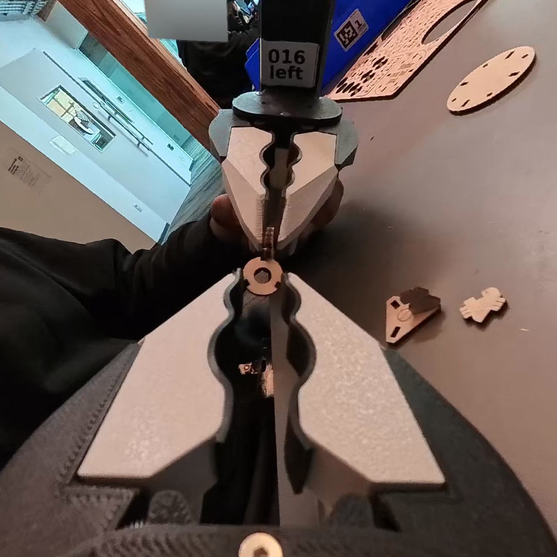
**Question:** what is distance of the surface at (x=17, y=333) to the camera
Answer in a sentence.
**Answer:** The distance between the lens and the surface at (x=17, y=333) is 26.9 centimeters.

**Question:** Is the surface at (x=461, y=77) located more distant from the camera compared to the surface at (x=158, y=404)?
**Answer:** Yes

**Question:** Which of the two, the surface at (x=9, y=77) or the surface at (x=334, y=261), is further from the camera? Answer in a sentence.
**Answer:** Checking the surface at (x=9, y=77) against the surface at (x=334, y=261), the farther from the camera turns out to be the surface at (x=9, y=77).

